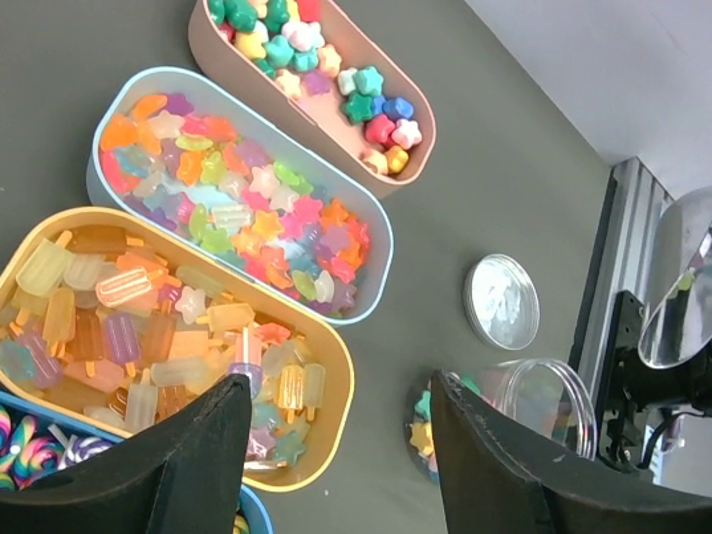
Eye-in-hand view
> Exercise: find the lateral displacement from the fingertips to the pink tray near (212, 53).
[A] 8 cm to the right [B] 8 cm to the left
[B] 8 cm to the left
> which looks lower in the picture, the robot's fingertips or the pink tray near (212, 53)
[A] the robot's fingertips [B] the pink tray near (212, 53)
[A] the robot's fingertips
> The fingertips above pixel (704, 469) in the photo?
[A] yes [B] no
[A] yes
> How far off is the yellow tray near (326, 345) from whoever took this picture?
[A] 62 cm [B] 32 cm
[B] 32 cm
